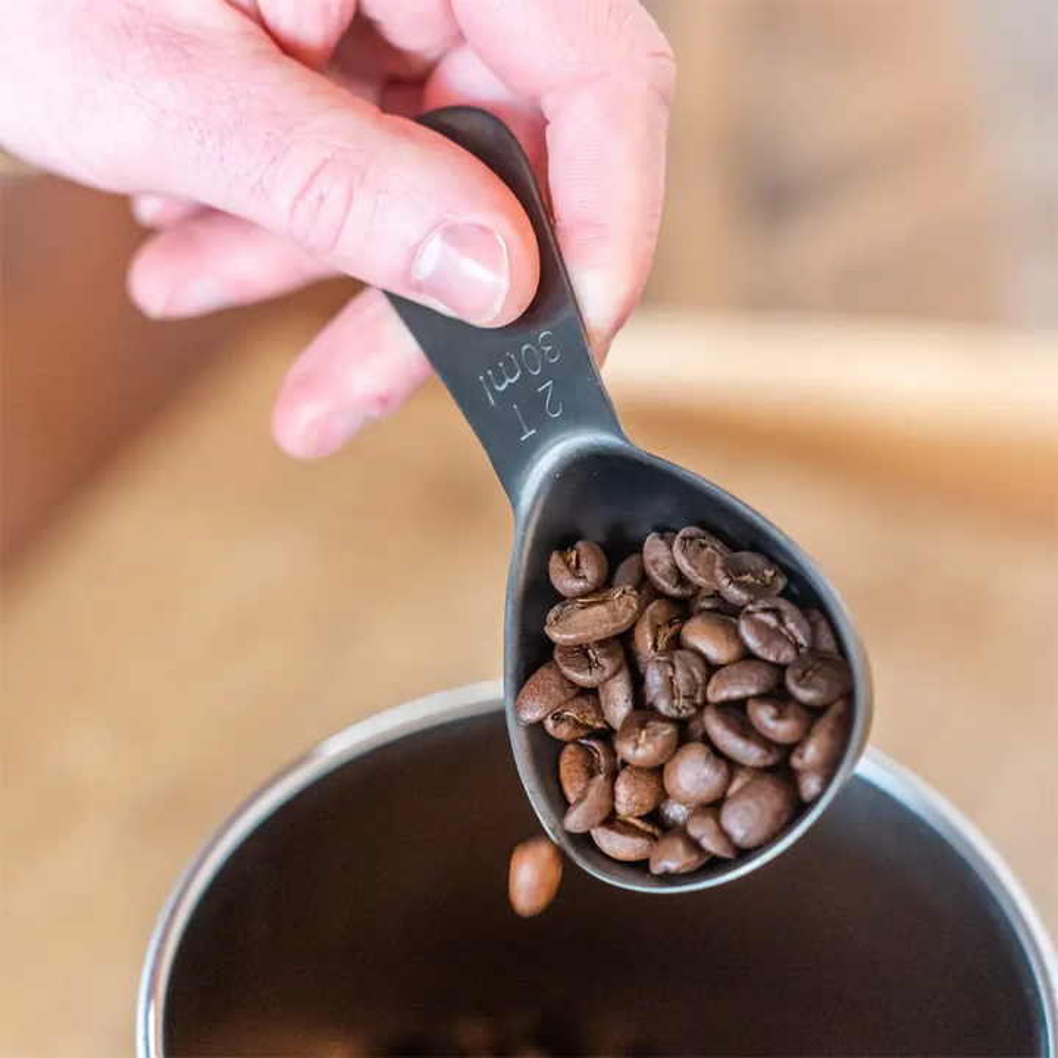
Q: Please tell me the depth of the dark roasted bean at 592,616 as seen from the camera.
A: 0.214 m
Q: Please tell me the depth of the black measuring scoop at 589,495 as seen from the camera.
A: 0.223 m
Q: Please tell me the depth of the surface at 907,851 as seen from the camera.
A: 0.209 m
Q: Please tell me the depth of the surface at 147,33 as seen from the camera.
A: 0.228 m
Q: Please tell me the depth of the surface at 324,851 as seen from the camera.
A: 0.214 m
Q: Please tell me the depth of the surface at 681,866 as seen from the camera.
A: 0.204 m
